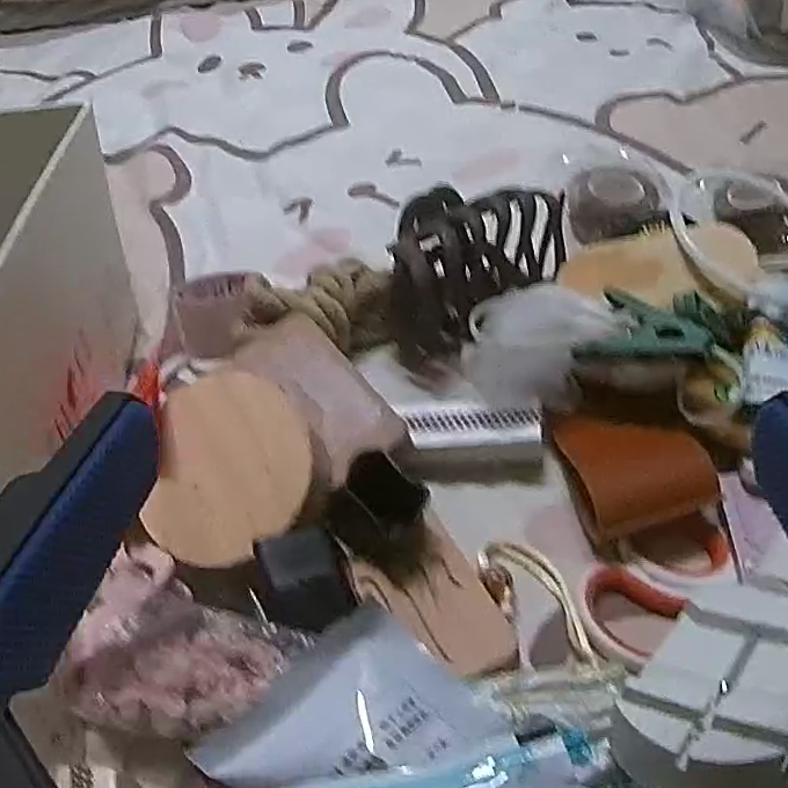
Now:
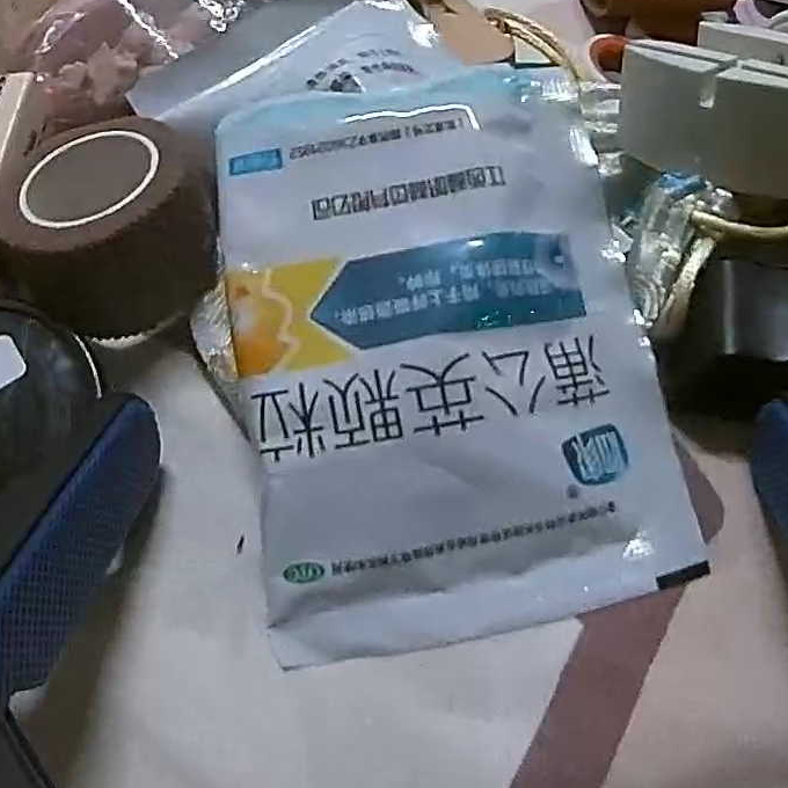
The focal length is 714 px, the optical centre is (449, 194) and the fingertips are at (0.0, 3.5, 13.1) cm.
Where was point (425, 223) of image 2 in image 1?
out of view
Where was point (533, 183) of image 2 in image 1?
out of view
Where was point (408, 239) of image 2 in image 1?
out of view
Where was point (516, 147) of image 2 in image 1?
out of view
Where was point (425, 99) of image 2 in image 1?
[448, 783]
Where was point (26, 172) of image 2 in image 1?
out of view
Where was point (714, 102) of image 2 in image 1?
[686, 768]
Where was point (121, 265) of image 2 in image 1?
out of view
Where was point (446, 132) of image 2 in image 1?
out of view
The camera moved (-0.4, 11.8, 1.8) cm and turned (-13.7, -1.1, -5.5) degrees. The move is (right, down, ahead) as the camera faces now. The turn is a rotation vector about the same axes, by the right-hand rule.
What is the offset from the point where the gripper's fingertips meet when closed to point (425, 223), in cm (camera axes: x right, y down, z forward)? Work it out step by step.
Match in image 1: out of view, so can't triangulate
Depth ≈ 11.3 cm
Right of the camera = (x - centre x) × depth / focal length = (425 - 449) × 11.3 / 714 = -0.4 cm
Down from the camera = (y - centre y) × depth / focal length = (223 - 194) × 11.3 / 714 = 0.5 cm
Offset = (right, down, depth) - fingertips = (-0.4, 0.5, 11.3) - (0.0, 3.5, 13.1) = (-0.4, -3.0, -1.8) cm
Between the fingers? no
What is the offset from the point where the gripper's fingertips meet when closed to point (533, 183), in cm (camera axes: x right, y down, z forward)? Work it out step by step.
Match in image 1: out of view, so can't triangulate
Depth ≈ 11.9 cm
Right of the camera = (x - centre x) × depth / focal length = (533 - 449) × 11.9 / 714 = 1.4 cm
Down from the camera = (y - centre y) × depth / focal length = (183 - 194) × 11.9 / 714 = -0.2 cm
Offset = (right, down, depth) - fingertips = (1.4, -0.2, 11.9) - (0.0, 3.5, 13.1) = (1.4, -3.7, -1.2) cm
Between the fingers? no
